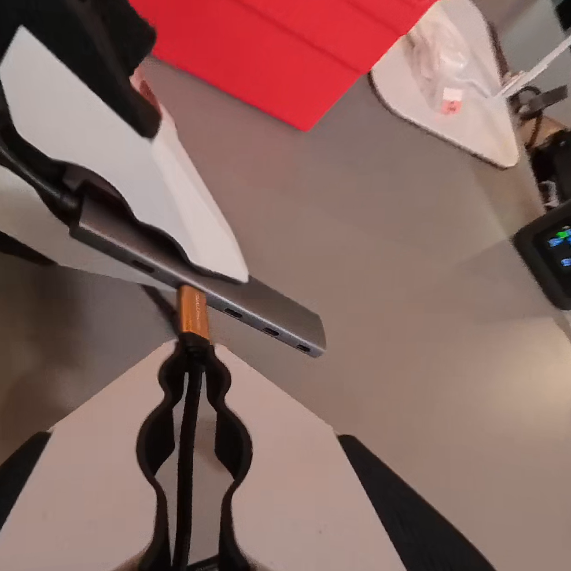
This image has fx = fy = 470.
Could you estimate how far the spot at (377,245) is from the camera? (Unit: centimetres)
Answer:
33.6 centimetres.
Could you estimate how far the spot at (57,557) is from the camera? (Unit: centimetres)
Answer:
5.8 centimetres.
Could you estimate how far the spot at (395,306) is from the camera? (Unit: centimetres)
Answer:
31.7 centimetres.
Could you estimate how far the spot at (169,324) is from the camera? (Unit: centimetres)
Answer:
21.8 centimetres.
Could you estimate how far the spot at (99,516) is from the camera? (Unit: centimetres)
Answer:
6.6 centimetres.
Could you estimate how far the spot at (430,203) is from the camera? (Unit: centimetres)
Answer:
39.5 centimetres.
